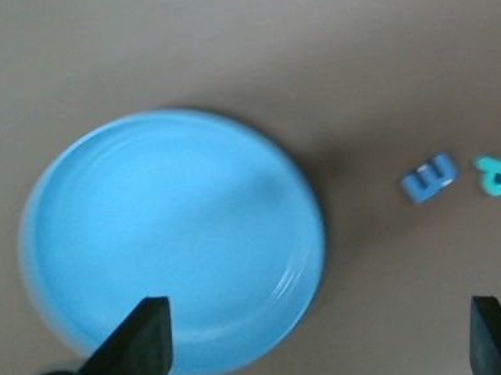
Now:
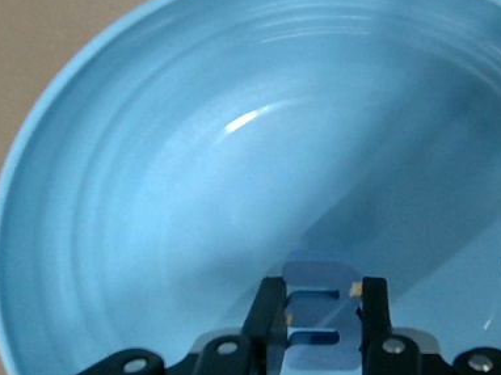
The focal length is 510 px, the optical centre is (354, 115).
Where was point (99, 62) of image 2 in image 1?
[120, 125]
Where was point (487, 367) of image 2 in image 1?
on the gripper
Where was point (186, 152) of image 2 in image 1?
[139, 168]
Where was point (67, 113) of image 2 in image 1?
[98, 139]
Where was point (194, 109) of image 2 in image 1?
[150, 153]
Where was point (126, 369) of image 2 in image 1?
on the gripper
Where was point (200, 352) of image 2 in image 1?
on the gripper
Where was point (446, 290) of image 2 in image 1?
[230, 266]
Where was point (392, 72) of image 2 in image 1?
[239, 168]
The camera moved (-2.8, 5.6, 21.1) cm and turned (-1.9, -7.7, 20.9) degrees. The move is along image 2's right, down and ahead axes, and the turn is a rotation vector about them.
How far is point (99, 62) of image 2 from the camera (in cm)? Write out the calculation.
Match in image 1: (120, 125)
Lens distortion: small
Corrected for the turn = (120, 125) rotated by (1.9, 7.7, -20.9) degrees = (212, 175)
Parallax in x = 212 - 99 = 113 px
Pixels from centre = 212 - 354 = -142 px
Depth = (focal length * move right - pixels from centre * move ahead) / parallax = (510 * (-2.8) - (-142) * 21.1) / 113 = (-1428 - (-2996.2)) / 113 = 1568.2 / 113 = 13.9 cm
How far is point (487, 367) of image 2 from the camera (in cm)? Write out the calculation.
Match in image 1: it moves with the camera, so can't triangulate
Depth: about 10.7 cm
